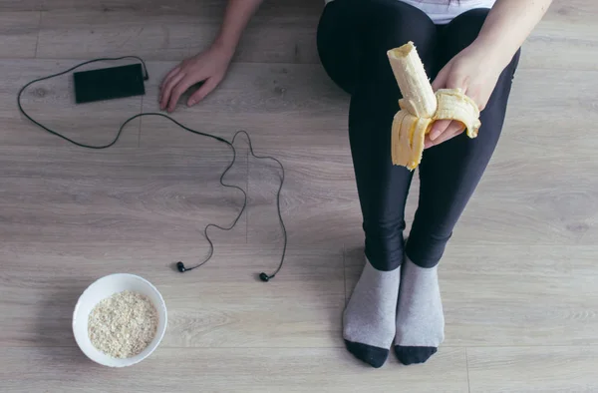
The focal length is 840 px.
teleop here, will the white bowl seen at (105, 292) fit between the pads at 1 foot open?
Yes
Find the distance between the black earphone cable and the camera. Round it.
Roughly 5 feet
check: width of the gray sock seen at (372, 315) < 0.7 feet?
Yes
